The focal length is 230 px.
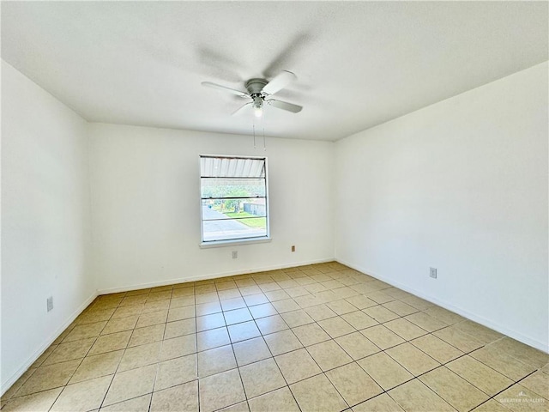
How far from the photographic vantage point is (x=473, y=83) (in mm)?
2164

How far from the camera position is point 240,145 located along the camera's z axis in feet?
12.4

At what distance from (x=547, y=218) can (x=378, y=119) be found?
1.99 m

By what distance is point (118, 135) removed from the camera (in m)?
3.14

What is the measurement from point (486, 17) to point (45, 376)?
12.5 feet

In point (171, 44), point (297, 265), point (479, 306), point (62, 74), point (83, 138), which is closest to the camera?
point (171, 44)

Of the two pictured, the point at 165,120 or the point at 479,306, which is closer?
the point at 479,306

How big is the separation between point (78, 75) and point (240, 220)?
2.67 metres

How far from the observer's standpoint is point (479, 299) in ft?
7.61

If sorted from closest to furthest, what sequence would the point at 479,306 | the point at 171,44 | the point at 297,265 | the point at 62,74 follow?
the point at 171,44 < the point at 62,74 < the point at 479,306 < the point at 297,265

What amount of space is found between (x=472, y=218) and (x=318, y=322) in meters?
1.89

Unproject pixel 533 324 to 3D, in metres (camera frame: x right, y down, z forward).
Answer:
(2.19, 1.01, 1.96)

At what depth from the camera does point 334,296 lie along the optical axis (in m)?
2.99

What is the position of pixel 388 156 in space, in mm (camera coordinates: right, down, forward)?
(1616, -701, 3289)

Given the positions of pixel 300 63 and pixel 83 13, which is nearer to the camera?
pixel 83 13

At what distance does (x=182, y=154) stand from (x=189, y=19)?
7.72 ft

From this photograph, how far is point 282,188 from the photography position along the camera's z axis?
4.09 metres

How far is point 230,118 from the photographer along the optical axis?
2.99 meters

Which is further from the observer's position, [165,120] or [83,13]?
[165,120]

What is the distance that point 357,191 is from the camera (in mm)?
3910

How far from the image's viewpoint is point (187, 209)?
3520 millimetres

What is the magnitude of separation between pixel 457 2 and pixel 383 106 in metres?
1.46

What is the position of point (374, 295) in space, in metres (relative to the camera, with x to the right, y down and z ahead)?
(1.29, 1.16, 2.99)
